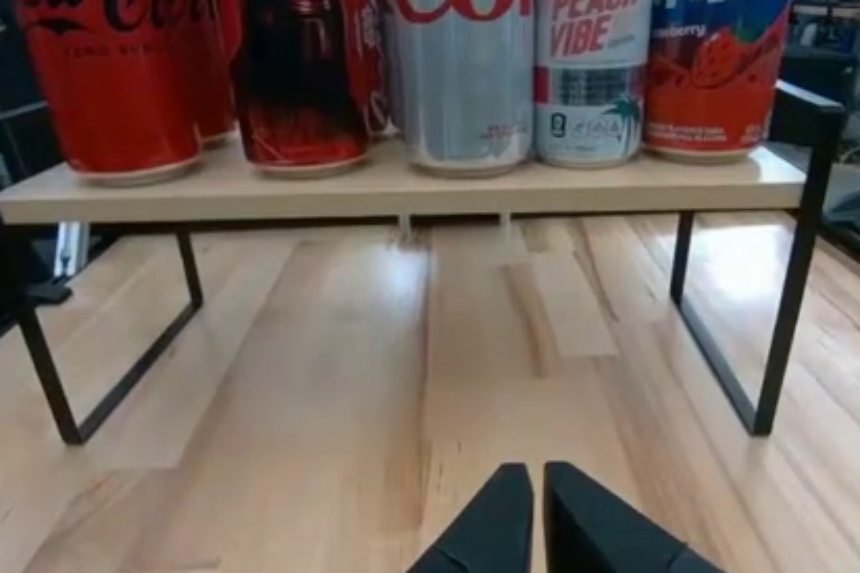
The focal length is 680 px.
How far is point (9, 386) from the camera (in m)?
0.451
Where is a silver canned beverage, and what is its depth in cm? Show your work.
Position in the image: (463, 40)
Opposite edges: (394, 84), (532, 84)
Apparent span = 532 − 394 = 138 px
Real span ≈ 6.7 cm
Distance = focal length × real span ÷ apparent span = 680 × 6.7 ÷ 138 = 33.0 cm
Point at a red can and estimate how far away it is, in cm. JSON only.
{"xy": [100, 34], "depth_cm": 30.3}
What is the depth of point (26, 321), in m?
0.359
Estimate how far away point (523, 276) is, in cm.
60.3
